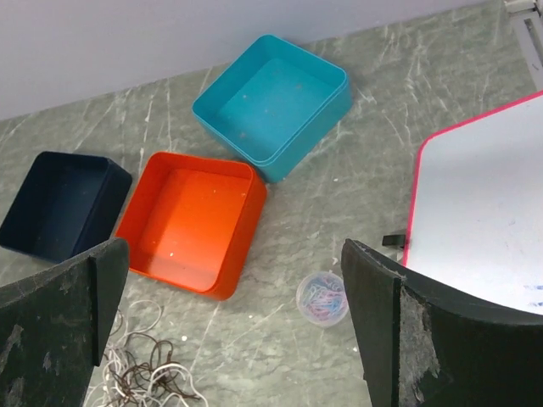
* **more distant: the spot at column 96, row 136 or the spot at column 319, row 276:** The spot at column 96, row 136.
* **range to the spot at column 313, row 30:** 24.5 inches.
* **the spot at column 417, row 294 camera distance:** 3.4 inches.
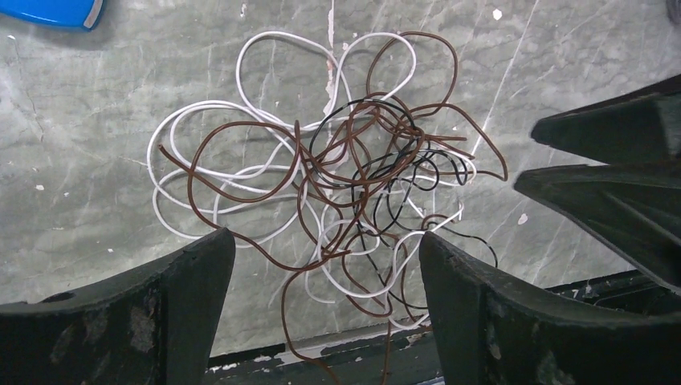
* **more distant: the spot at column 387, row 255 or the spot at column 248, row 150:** The spot at column 387, row 255.
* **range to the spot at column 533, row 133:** 7.6 inches.
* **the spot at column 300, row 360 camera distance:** 9.7 inches.
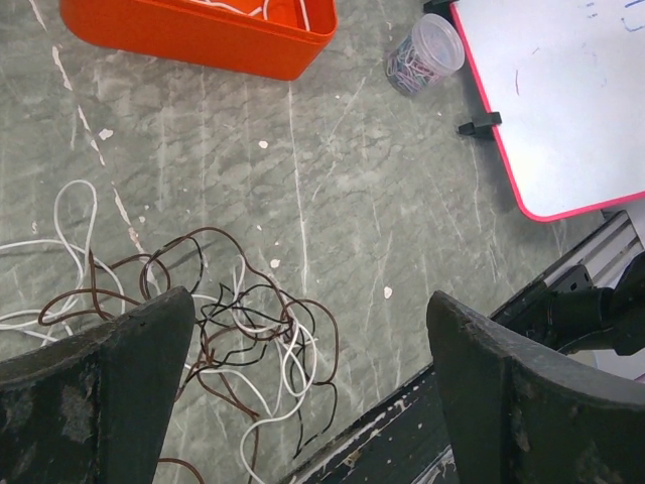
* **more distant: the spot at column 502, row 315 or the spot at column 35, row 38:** The spot at column 502, row 315.
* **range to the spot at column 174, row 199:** 11.6 inches.
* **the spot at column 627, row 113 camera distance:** 17.2 inches.
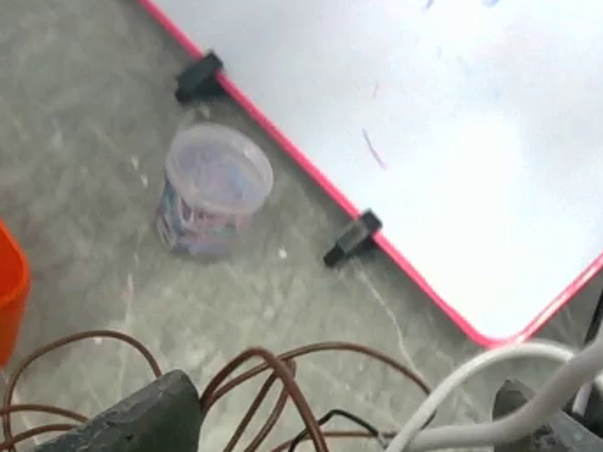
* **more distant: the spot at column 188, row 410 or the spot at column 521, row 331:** The spot at column 521, row 331.
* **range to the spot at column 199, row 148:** 17.1 inches.
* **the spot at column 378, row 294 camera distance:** 19.5 inches.
